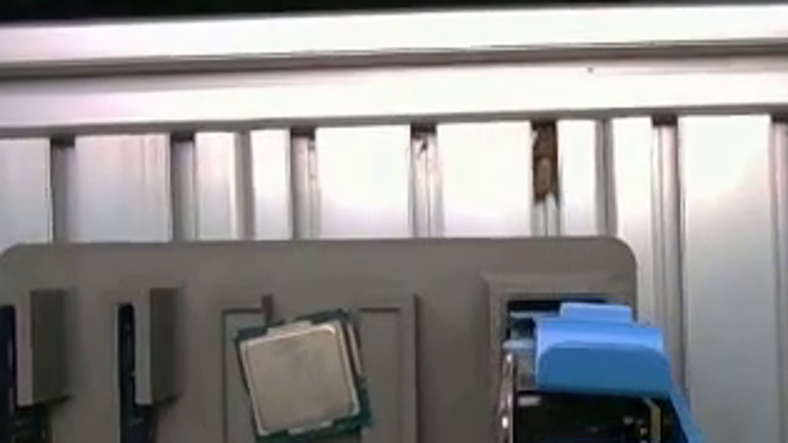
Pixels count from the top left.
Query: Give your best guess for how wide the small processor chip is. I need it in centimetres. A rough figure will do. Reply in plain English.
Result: My estimate is 4 cm.
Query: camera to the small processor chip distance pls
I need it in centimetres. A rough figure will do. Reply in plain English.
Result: Roughly 31 cm.
